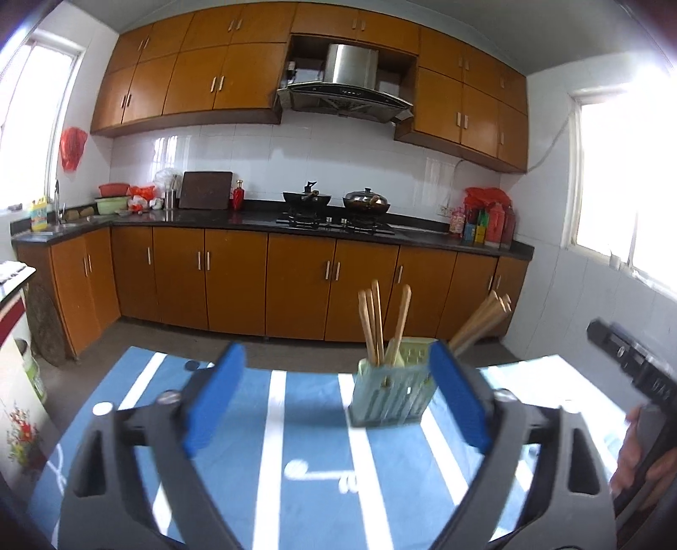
### I need to know which is nearer the camera, point [282, 137] or point [467, 465].
A: point [467, 465]
B: point [282, 137]
A

### distance from camera to point [262, 104]?
A: 1.33 meters
B: 0.77 meters
A

### Of the two, point [374, 212] and point [316, 453], which is closest to the camera?
A: point [374, 212]
B: point [316, 453]
B

### Could you estimate how far point [346, 354] is from the camera?
A: 2.99 meters
B: 1.64 meters
C: 0.90 meters
B

### Camera-to-point [530, 217] range?
A: 0.65 meters
B: 1.66 meters
C: 2.66 meters
D: 1.04 meters
B

